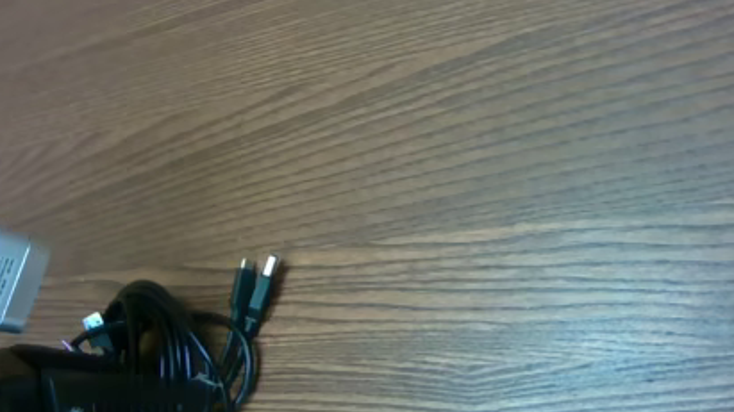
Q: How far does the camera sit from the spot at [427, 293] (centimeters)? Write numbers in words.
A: Thirty-one centimetres
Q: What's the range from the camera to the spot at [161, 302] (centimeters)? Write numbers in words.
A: Thirty-five centimetres
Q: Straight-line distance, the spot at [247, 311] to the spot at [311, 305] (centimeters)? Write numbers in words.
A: Four centimetres
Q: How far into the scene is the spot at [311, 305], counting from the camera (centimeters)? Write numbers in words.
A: Thirty-four centimetres
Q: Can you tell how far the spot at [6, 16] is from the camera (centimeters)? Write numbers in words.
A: Sixty-one centimetres
